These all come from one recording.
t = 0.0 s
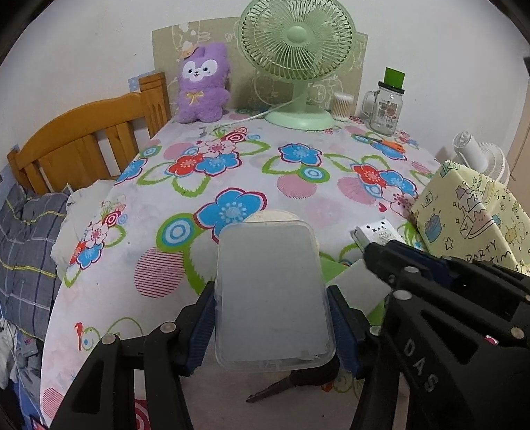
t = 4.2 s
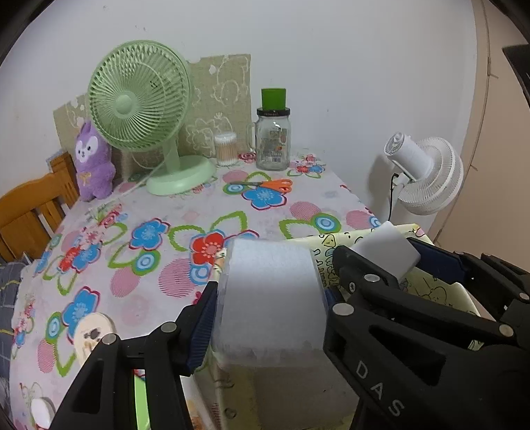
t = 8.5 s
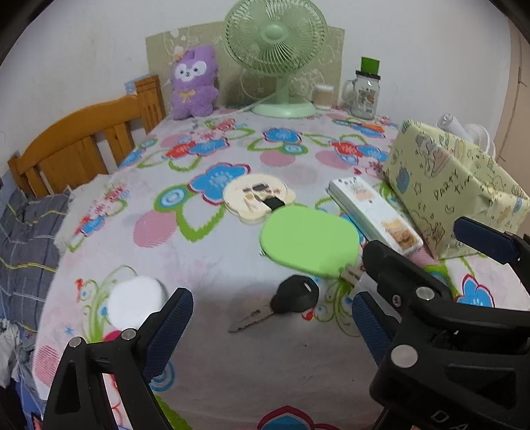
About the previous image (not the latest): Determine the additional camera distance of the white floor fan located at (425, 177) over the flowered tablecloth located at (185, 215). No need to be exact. 7 in.
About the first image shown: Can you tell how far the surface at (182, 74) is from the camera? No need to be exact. 17 in.
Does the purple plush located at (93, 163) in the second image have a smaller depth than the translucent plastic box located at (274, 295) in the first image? No.
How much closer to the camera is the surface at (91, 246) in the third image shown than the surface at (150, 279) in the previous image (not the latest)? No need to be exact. 2 in.
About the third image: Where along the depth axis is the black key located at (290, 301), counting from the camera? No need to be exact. 6 in.
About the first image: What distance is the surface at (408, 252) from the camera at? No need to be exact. 4 in.
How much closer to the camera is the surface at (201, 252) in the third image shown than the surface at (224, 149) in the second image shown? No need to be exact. 12 in.
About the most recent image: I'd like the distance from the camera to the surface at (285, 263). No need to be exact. 7 in.
